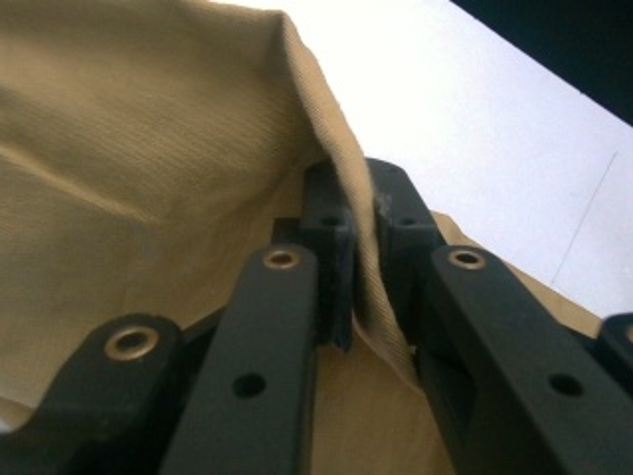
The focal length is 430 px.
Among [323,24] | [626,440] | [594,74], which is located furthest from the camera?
[594,74]

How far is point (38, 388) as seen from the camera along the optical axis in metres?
0.14

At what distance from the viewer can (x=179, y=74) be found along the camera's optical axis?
12.4 centimetres

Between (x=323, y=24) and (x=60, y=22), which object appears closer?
(x=60, y=22)

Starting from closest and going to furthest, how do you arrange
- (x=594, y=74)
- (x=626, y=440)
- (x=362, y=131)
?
(x=626, y=440), (x=362, y=131), (x=594, y=74)

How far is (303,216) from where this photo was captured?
95mm

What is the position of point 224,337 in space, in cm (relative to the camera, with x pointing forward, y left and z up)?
(6.2, 1.3, -1.4)

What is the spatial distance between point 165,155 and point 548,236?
0.807 ft

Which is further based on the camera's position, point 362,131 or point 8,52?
point 362,131

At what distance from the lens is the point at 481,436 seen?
0.200 ft

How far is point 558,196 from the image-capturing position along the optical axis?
30.2cm

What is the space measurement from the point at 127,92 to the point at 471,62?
13.12 inches

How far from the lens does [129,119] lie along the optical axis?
0.411 ft

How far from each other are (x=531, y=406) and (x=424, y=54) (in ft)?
1.19

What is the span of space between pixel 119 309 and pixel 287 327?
10.1cm

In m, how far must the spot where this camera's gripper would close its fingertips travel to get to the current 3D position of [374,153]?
0.17

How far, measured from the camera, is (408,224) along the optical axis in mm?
93

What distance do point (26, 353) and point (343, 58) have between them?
27.6cm

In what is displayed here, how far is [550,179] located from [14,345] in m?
0.33

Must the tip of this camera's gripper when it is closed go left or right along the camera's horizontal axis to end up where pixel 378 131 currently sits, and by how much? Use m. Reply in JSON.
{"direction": "right", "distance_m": 0.036}

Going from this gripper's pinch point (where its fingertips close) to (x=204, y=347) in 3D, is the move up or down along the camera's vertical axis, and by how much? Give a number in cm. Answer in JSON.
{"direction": "down", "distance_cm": 2.3}

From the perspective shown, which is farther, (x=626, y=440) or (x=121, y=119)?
(x=121, y=119)

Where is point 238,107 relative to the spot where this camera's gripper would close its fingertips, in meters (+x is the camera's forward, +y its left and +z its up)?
(0.017, 0.028, 0.033)

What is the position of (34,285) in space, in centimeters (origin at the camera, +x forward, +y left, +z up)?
(13.2, 8.6, -1.5)

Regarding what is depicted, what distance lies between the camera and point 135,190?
0.13 meters

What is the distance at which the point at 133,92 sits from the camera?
12.6cm

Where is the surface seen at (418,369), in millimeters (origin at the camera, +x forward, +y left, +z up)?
(89, -21, -27)
